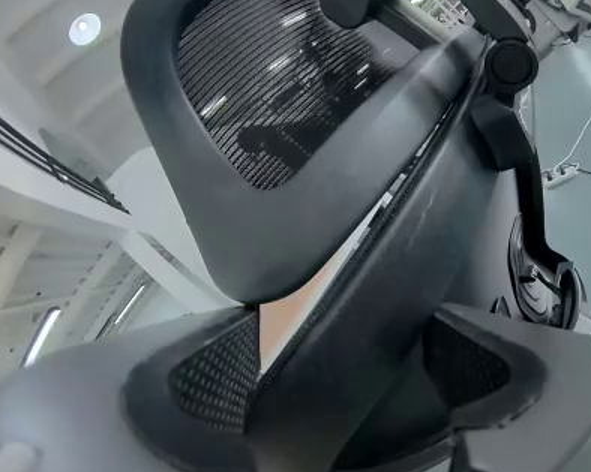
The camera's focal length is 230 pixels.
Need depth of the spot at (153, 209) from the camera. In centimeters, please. Somewhere near 360.5 cm.
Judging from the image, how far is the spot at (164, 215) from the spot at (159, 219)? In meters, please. Around 0.103 m, point to point.
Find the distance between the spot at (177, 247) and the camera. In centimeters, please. Its depth is about 362.7 cm.
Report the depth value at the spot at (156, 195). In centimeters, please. 362.7 cm.
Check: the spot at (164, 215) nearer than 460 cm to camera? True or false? true
